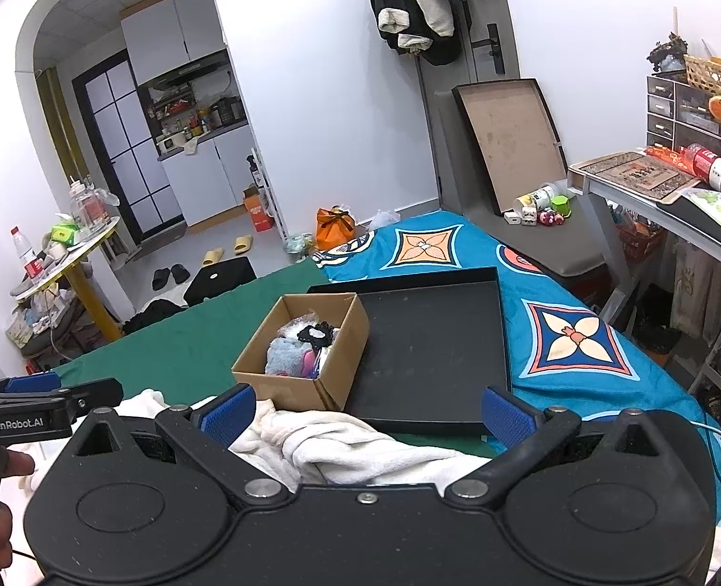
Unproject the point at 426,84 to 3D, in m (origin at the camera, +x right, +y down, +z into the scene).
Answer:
(0.344, -1.104, 1.604)

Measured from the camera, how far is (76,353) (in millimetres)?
1252

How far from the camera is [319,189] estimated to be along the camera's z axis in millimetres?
1781

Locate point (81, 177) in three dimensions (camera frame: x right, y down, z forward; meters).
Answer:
(-2.668, -1.120, 2.438)

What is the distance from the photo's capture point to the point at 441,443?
43.0 cm

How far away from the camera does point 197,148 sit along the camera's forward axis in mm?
2456

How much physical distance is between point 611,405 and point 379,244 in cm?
67.4

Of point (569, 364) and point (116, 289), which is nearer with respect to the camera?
point (569, 364)

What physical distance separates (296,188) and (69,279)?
3.877 feet

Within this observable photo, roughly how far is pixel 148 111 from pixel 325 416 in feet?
10.93

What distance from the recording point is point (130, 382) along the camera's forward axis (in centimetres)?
70.0

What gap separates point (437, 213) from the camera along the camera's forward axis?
977 millimetres

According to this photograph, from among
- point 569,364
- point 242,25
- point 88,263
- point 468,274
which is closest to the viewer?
point 569,364

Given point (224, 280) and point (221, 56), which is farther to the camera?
point (221, 56)

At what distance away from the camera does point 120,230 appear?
9.407 ft

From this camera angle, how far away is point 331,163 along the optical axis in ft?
5.69

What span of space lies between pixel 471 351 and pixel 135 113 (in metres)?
3.47

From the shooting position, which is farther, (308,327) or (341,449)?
(308,327)

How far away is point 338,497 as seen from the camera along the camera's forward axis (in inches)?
2.13

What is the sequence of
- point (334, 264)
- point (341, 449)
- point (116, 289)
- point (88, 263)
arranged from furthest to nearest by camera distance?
point (116, 289) → point (88, 263) → point (334, 264) → point (341, 449)

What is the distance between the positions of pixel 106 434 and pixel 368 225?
1.88 metres

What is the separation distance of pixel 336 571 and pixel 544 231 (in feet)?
3.16

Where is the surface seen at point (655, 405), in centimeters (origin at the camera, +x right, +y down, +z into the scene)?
(41.5, 15.5, 34.6)
